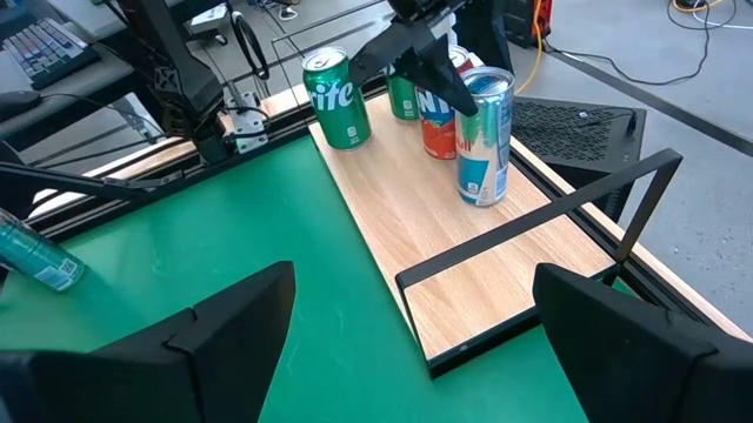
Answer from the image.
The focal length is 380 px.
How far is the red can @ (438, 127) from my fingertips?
About 13.8 inches.
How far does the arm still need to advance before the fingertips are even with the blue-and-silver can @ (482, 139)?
10.1 inches more.
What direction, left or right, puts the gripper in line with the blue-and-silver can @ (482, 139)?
Right, I think.
